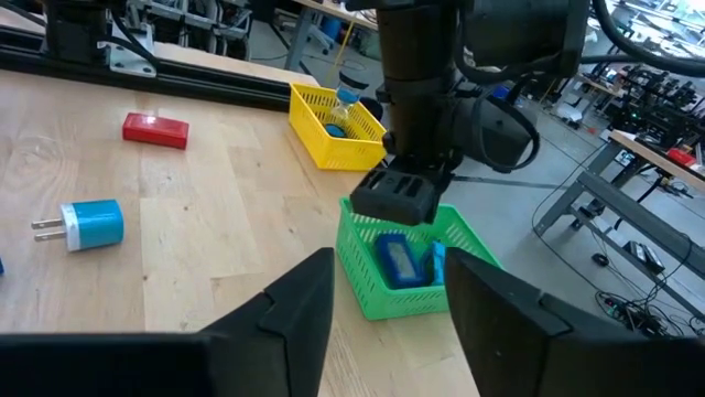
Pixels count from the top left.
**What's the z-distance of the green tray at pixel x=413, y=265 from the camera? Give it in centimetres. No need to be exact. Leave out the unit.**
36

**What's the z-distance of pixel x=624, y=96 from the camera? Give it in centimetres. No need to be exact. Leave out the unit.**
441

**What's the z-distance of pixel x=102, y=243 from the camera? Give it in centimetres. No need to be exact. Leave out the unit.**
26

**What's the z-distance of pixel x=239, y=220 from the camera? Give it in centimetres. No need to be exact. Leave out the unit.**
35

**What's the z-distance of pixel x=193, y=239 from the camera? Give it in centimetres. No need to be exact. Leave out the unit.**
31

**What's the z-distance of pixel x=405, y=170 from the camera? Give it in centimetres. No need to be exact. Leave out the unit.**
29

